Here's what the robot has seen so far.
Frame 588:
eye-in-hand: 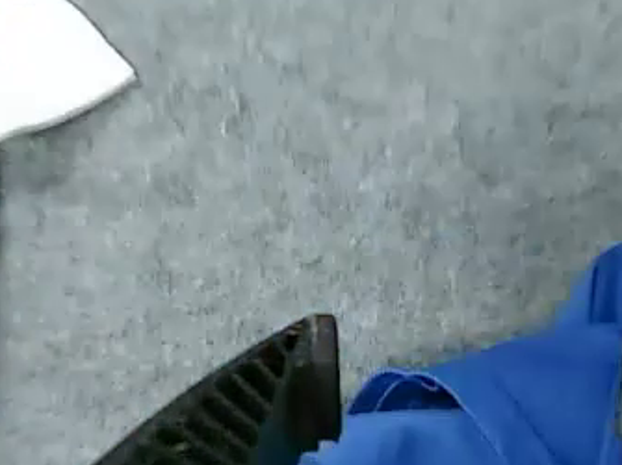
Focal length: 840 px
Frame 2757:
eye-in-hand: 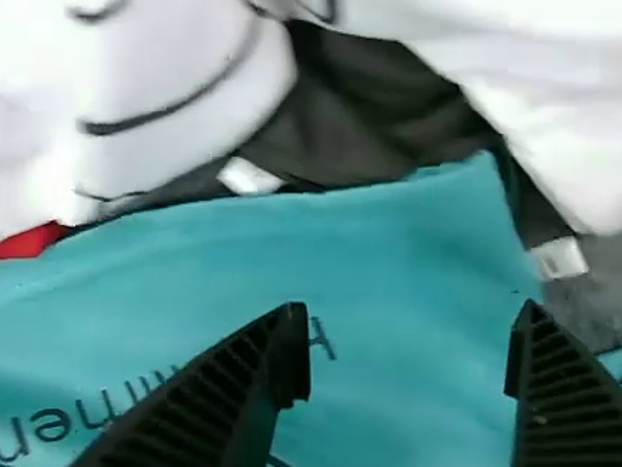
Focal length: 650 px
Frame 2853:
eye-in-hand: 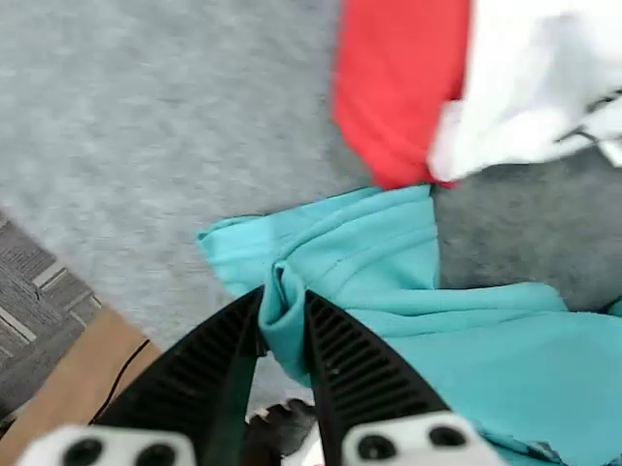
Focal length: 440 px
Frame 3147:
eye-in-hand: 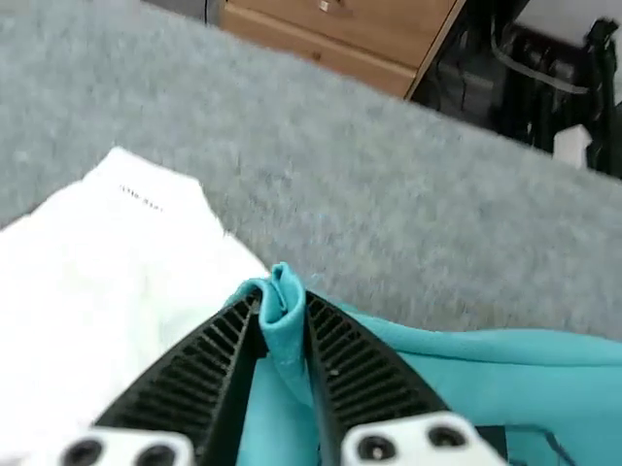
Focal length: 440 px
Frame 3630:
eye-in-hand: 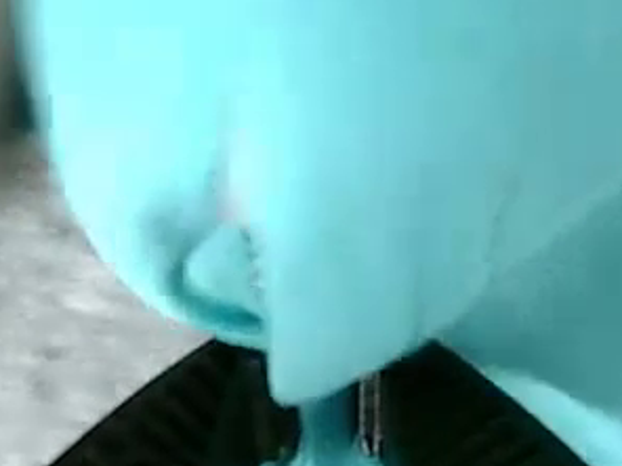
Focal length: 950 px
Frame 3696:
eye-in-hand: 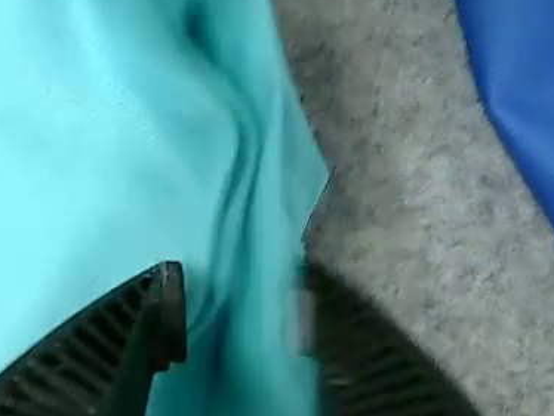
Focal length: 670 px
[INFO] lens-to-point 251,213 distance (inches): 6
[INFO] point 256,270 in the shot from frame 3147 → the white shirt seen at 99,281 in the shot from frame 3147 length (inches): 3
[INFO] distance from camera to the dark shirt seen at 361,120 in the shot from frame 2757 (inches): 7
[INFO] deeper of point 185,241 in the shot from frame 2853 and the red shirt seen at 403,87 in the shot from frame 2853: point 185,241 in the shot from frame 2853
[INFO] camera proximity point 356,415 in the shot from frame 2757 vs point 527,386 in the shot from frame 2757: point 527,386 in the shot from frame 2757
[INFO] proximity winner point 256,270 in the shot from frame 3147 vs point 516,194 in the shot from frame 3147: point 256,270 in the shot from frame 3147
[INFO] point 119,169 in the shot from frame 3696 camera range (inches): 6
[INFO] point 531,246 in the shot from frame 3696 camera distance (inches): 9
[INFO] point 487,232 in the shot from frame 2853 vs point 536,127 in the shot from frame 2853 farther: point 487,232 in the shot from frame 2853
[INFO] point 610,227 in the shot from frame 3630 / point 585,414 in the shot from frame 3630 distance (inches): 1
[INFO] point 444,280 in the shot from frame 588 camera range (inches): 13
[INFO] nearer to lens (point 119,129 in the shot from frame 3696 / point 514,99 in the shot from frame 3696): point 119,129 in the shot from frame 3696
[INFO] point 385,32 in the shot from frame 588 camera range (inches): 14
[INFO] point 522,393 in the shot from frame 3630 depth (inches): 5
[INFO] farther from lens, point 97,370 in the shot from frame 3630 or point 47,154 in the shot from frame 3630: point 97,370 in the shot from frame 3630
